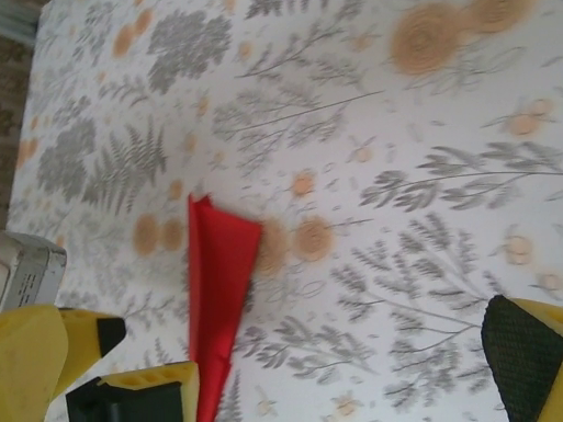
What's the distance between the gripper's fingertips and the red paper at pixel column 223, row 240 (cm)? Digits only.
23.3
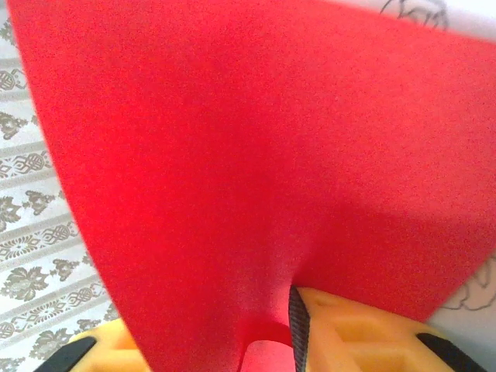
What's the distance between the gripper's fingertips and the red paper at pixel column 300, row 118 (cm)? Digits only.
5.8
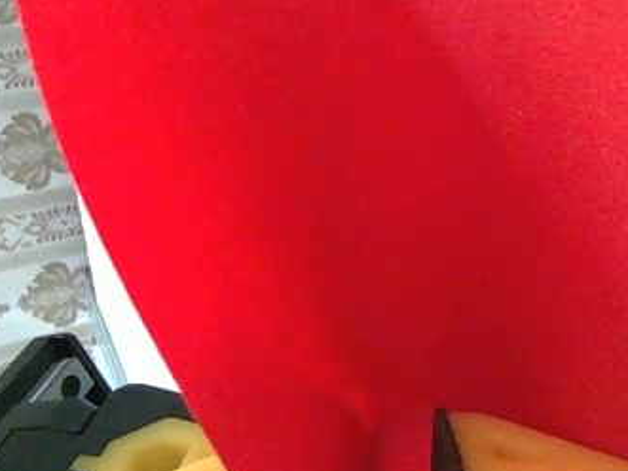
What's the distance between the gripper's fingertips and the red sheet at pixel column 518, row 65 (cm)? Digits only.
5.1
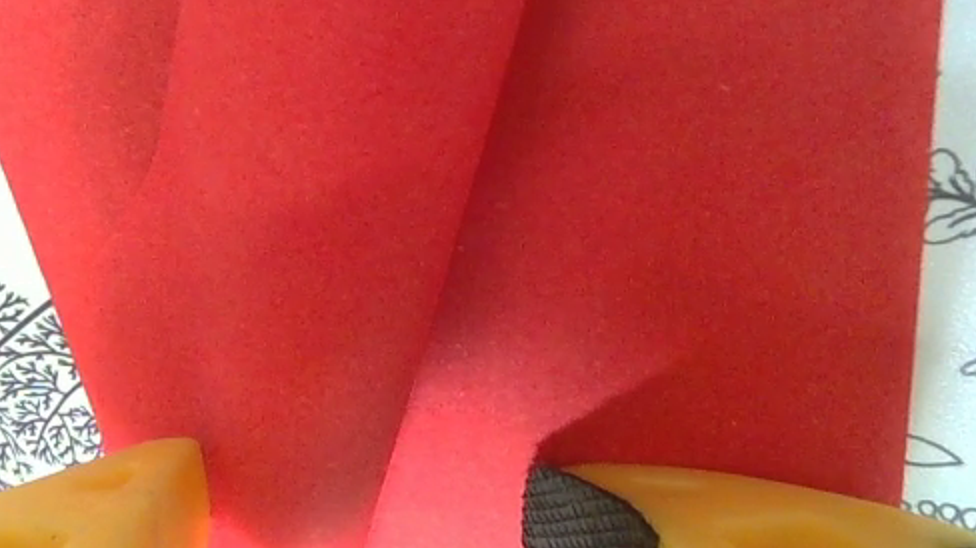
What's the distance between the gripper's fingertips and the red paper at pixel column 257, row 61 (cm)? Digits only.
5.3
